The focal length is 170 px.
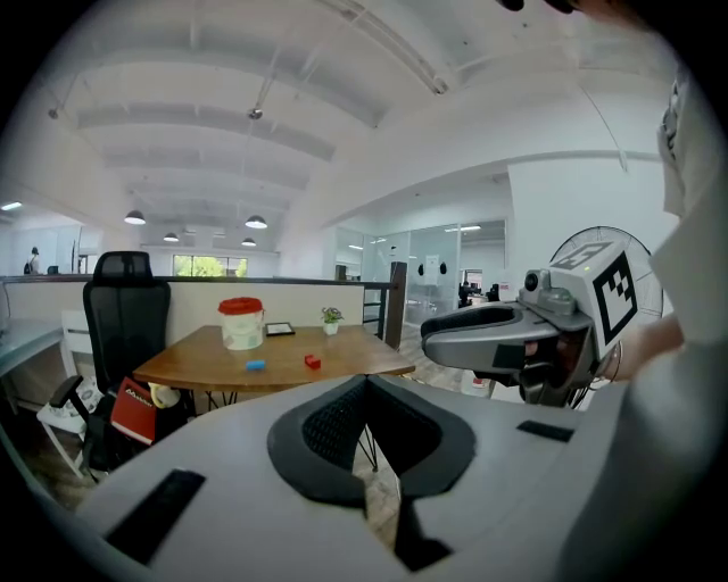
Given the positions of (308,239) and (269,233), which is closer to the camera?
(308,239)

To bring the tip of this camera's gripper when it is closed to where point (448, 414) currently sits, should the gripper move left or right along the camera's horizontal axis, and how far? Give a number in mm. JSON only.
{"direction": "right", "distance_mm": 27}

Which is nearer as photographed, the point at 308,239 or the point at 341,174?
the point at 341,174

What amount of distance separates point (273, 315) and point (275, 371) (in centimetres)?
67.7

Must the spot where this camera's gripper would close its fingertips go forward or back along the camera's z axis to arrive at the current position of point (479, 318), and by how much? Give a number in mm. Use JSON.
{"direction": "forward", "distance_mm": 49}

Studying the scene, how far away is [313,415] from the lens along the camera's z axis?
0.199ft

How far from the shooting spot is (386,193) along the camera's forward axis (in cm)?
216.1

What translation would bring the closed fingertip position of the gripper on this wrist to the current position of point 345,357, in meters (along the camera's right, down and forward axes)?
(-0.086, 0.218, 0.547)

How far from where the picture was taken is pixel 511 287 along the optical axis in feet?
5.888

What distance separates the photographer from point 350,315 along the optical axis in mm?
1533

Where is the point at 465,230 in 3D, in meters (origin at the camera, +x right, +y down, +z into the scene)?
(2.256, -1.338, 3.393)

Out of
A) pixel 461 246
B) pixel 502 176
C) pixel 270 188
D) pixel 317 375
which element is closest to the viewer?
pixel 317 375

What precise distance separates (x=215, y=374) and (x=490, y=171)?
2327 mm

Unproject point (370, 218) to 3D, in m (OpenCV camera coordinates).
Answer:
(0.163, -2.108, 4.842)

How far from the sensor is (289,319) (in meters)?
1.161

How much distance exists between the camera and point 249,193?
4.105 m

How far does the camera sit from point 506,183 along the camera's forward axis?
2328 millimetres

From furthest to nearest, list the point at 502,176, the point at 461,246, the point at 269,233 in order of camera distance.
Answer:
1. the point at 269,233
2. the point at 461,246
3. the point at 502,176

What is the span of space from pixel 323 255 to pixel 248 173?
2948mm

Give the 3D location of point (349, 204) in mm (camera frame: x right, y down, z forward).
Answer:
(-262, -1509, 2810)

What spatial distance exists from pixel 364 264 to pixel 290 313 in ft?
12.992

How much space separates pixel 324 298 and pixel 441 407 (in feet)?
4.395

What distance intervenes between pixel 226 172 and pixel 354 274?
14.356ft

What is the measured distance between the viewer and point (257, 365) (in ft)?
1.640

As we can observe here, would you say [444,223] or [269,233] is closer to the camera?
[444,223]

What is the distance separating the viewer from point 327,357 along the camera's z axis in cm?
64.3

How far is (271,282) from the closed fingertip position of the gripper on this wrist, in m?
1.166
